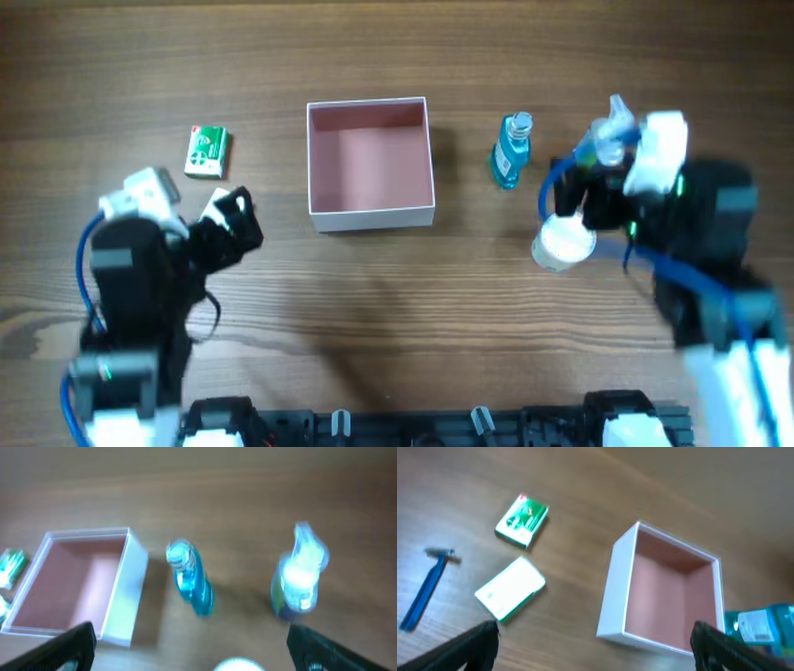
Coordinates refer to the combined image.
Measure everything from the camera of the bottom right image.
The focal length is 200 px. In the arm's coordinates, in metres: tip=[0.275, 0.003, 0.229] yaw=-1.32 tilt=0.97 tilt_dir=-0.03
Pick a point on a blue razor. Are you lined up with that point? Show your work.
Blue razor: at (428, 590)
Where the gripper would land if it went straight down: (532, 649)
Error right in the image ≈ -0.150 m
Error up in the image ≈ 0.070 m
Image right, in the arm's axes = (cos(yaw), sin(yaw)) = (cos(-1.32), sin(-1.32)) = (0.248, -0.969)
Image up, in the arm's axes = (-sin(yaw), cos(yaw)) = (0.969, 0.248)
Move = error right × image right + error up × image up = -0.150 × (0.248, -0.969) + 0.070 × (0.969, 0.248) = (0.031, 0.163) m
New position = tip + move = (0.275, 0.003) + (0.031, 0.163) = (0.306, 0.166) m
Length of the move = √(0.031² + 0.163²) = 0.166 m
Lined up (within 0.02 m)? 0.166 ≥ 0.02, so no
